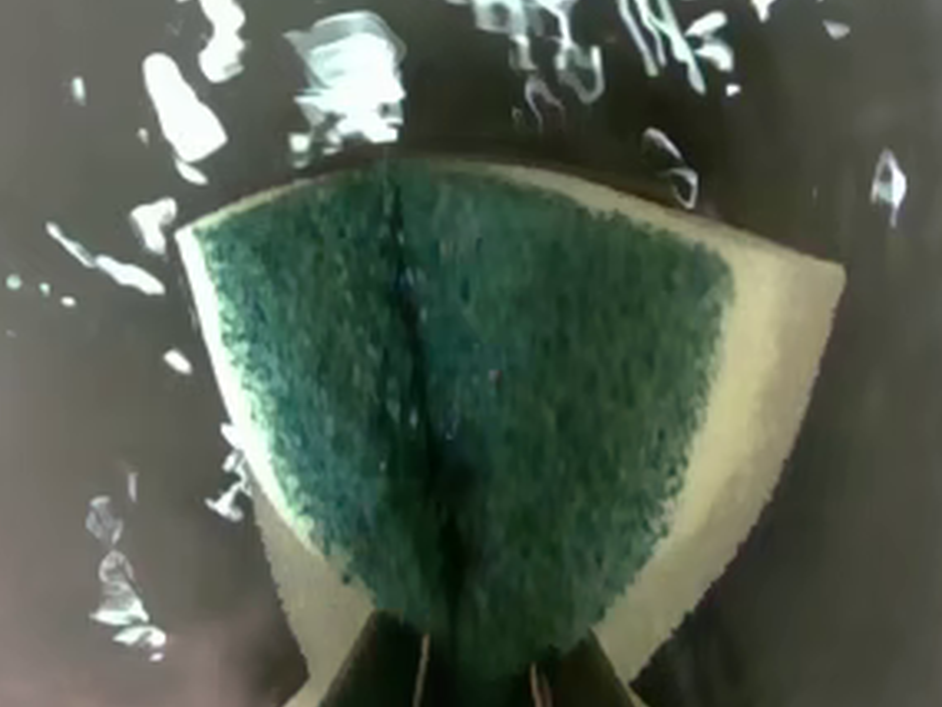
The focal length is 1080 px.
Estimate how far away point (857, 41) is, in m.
0.10
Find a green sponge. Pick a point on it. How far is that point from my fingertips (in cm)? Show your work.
Where the fingertips would meet: at (470, 640), depth ≈ 9.5 cm
Green sponge: at (517, 351), depth ≈ 8.5 cm
Ahead = object depth - fingertip depth = 8.5 - 9.5 = -1.0 cm
Right of the fingertips ≈ 0.4 cm
Down from the fingertips ≈ -2.7 cm
Straight-line distance = √(ahead² + right² + down²) = √((-1.0)² + 0.4² + (-2.7)²) = 2.9 cm
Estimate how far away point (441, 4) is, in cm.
10.4
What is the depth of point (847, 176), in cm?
10.4
